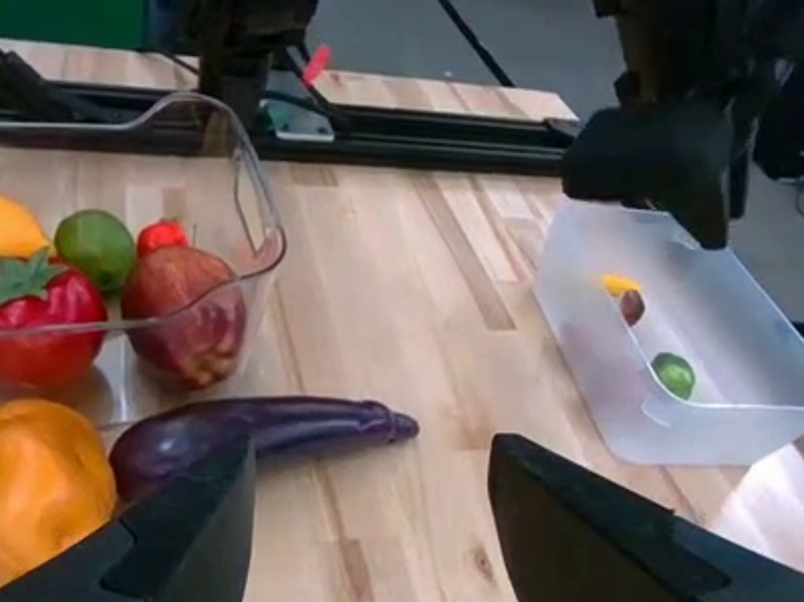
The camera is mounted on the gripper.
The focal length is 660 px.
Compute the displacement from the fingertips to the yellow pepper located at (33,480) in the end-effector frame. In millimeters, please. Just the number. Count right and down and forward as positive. (-124, 78, 123)
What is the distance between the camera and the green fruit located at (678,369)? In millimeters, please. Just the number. 421
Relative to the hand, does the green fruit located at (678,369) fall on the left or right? right
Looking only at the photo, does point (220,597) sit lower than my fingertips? yes
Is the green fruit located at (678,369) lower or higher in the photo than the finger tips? higher
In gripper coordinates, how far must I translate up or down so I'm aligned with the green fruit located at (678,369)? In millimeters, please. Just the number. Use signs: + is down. 100
